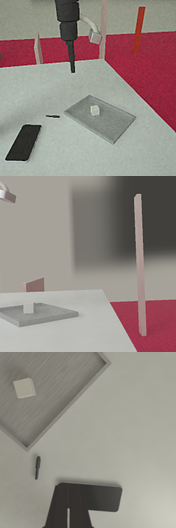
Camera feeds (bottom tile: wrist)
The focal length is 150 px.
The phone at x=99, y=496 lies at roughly 37.2 centimeters from the camera.
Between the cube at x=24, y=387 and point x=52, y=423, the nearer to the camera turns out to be the cube at x=24, y=387.
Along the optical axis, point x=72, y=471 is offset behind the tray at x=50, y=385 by 5.9 centimeters.
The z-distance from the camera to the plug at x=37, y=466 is 33.2 centimeters.
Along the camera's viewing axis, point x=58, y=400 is 30.7 centimeters out.
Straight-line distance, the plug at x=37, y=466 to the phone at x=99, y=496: 16.5 centimeters.
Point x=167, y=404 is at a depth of 34.1 centimeters.
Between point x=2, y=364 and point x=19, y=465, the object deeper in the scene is point x=19, y=465.
